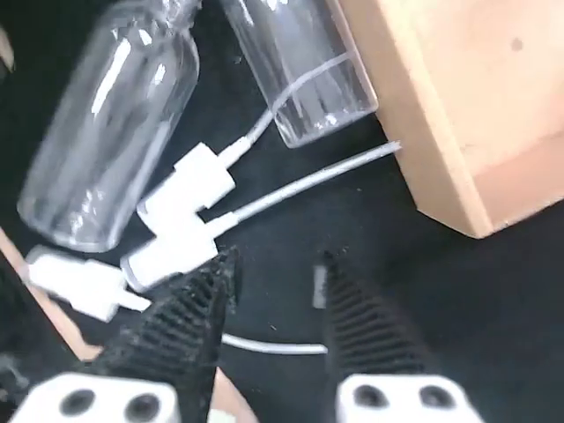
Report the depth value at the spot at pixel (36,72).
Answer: Roughly 17.6 centimeters from the viewpoint.
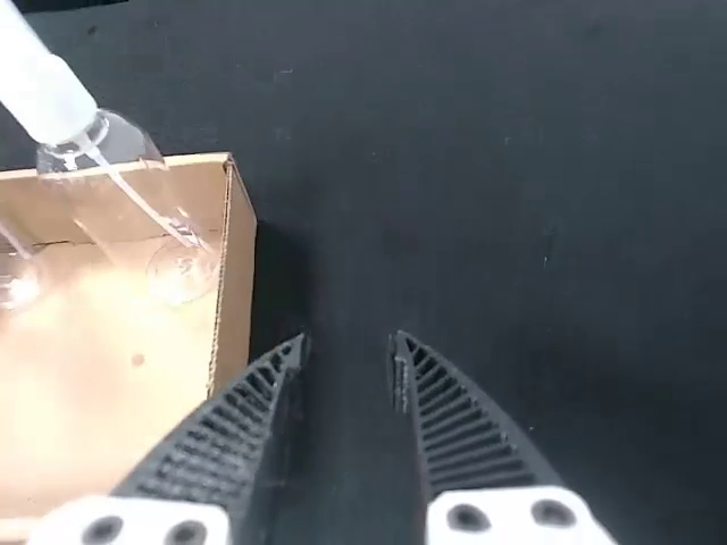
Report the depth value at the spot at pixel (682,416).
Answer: Roughly 22.8 centimeters from the viewpoint.
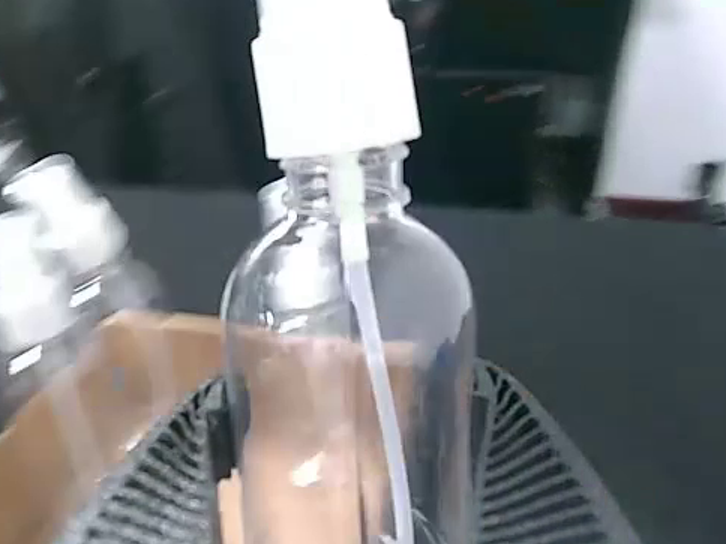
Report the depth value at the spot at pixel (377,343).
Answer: Roughly 10.9 centimeters from the viewpoint.
